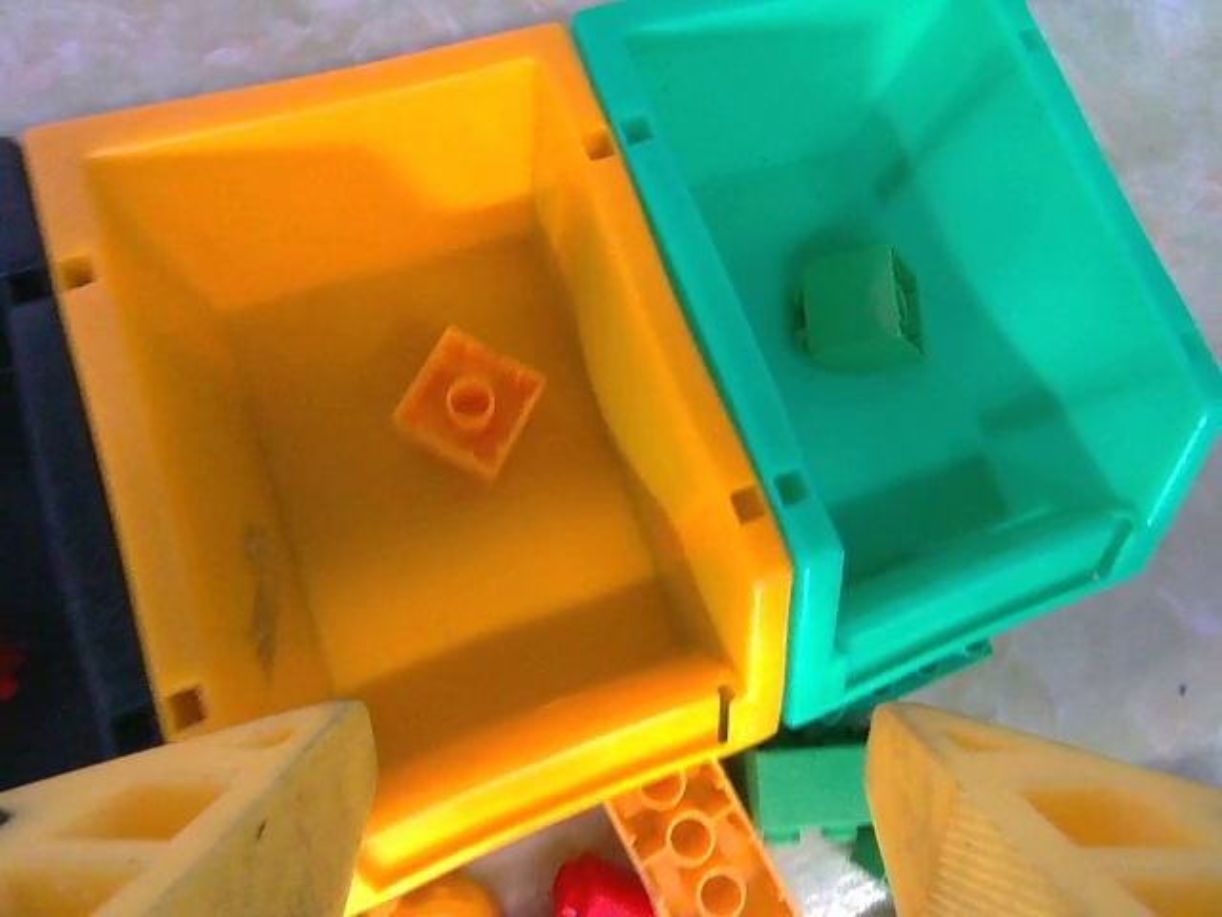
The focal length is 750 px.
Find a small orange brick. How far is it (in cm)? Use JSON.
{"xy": [464, 409], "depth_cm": 21.7}
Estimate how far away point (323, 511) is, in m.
0.218
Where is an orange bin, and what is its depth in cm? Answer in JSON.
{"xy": [554, 625], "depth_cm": 22.1}
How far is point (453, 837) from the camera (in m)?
0.174
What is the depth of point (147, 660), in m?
0.137
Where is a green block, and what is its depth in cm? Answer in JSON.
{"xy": [860, 291], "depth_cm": 23.2}
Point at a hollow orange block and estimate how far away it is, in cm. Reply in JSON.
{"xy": [684, 830], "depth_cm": 19.9}
